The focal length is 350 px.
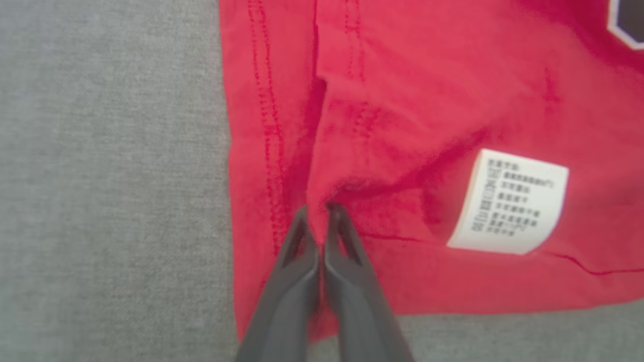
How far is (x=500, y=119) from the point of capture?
5.31 inches

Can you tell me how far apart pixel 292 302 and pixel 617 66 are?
0.601 ft

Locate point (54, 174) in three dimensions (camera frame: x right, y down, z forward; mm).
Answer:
(-80, -2, 103)

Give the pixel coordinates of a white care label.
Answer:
(507, 201)

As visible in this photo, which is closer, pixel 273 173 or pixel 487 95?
pixel 273 173

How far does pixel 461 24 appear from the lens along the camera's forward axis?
0.154m

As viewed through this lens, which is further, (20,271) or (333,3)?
(333,3)

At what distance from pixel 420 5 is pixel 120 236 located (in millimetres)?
150

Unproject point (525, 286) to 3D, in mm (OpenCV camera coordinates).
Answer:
(72, 37, 120)

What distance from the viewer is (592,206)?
0.434ft

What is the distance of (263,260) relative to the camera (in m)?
0.106

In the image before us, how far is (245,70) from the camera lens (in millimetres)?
125

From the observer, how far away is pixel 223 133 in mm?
117

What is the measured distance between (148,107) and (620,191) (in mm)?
179

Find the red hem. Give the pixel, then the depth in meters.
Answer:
(478,282), 0.117 meters

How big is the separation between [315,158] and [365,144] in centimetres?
1.9

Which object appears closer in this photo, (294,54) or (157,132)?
(157,132)

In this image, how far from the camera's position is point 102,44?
0.121 metres

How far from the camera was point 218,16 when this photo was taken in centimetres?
13.5
